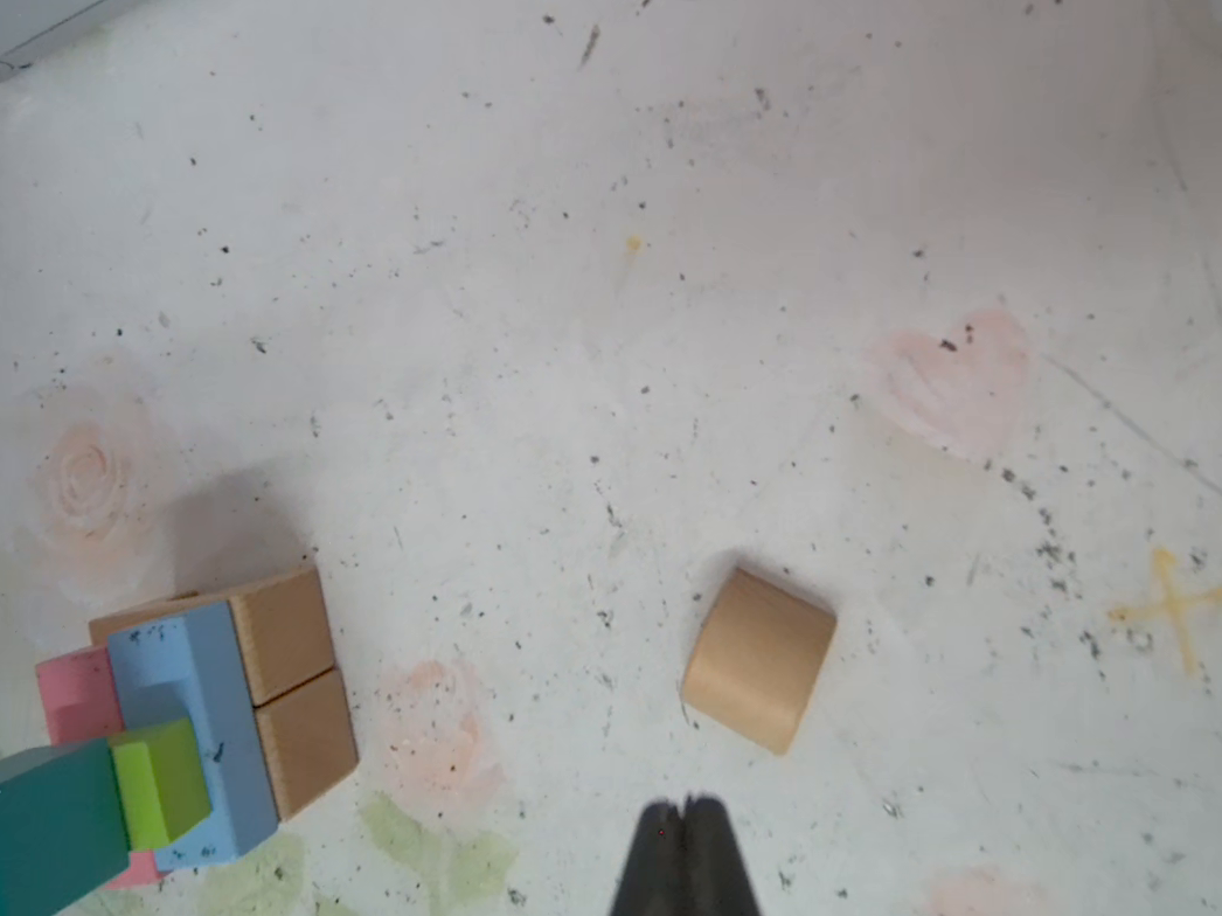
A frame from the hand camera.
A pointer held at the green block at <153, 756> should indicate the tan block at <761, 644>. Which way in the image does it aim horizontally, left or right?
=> Right
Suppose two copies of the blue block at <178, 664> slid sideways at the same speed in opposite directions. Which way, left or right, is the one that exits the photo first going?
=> Left
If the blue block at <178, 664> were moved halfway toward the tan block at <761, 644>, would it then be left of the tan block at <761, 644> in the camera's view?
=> Yes
